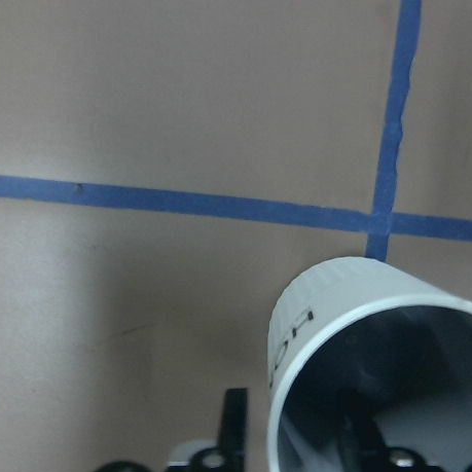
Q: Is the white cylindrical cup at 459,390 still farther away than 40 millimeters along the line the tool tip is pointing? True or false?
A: False.
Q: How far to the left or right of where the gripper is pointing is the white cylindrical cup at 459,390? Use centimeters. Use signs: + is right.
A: +6.4
